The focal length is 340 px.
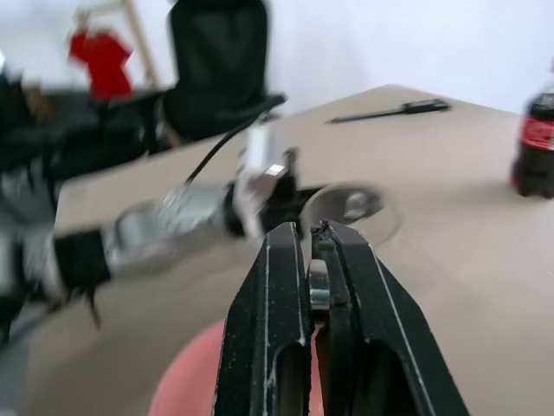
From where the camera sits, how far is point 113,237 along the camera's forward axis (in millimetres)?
317

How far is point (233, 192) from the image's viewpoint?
11.69 inches

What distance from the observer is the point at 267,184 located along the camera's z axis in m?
0.27

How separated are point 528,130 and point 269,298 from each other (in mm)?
434

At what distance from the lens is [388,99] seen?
0.75 m

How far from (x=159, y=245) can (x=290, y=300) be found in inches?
10.79

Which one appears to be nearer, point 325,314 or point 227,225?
point 325,314

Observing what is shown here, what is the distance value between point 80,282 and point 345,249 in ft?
0.97

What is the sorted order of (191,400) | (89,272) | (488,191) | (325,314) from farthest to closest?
1. (488,191)
2. (89,272)
3. (191,400)
4. (325,314)

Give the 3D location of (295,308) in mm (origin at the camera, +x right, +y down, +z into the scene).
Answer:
(4, 18, 61)

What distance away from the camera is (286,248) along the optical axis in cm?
7.6

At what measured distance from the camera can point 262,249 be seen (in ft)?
0.25

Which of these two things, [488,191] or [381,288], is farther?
[488,191]

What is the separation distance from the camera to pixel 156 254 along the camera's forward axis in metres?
0.32

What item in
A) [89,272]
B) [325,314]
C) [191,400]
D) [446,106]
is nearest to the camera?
[325,314]

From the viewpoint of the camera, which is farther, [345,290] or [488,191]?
[488,191]

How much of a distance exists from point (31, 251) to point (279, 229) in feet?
0.96

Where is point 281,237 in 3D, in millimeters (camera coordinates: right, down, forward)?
(2, 7, 80)

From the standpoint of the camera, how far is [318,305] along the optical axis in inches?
2.54

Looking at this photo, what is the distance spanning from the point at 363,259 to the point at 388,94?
2.591ft

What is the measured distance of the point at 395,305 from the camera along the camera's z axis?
0.203 feet

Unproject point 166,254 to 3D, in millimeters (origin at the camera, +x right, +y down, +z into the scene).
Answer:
(-99, 45, 318)

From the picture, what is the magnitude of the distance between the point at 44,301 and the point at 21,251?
0.152ft
